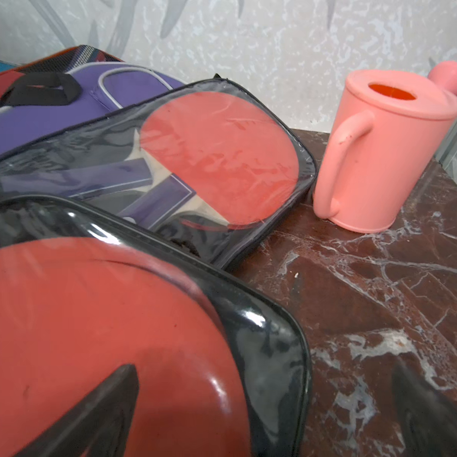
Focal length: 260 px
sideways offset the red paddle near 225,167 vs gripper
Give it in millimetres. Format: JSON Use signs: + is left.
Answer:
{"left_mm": 38}
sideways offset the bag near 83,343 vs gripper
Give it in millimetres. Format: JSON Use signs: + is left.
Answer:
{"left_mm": 71}
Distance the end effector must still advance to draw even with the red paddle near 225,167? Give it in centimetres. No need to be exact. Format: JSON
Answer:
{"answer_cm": 19}
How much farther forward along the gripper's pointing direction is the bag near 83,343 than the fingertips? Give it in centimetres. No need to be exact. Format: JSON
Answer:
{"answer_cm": 1}
